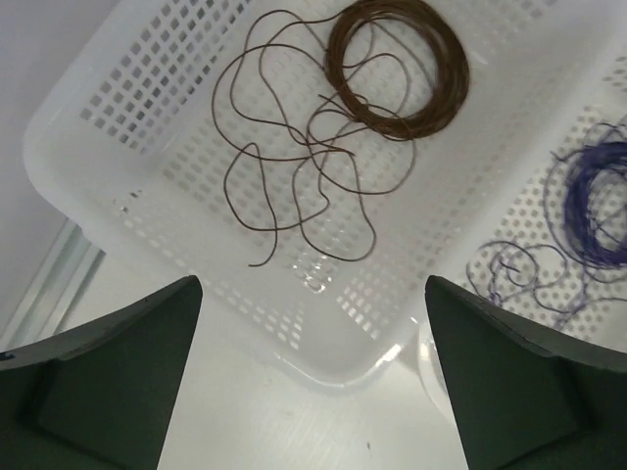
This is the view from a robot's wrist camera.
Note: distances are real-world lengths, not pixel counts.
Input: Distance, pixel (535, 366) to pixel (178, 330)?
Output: Roughly 4.0 inches
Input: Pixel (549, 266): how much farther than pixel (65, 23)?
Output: Roughly 4.7 inches
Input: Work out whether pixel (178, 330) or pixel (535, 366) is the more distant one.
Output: Pixel (178, 330)
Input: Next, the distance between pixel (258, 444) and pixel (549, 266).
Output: Roughly 12.8 inches
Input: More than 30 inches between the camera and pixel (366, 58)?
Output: Nope
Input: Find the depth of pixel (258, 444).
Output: Roughly 13.9 inches
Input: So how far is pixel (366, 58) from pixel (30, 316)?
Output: Roughly 15.2 inches
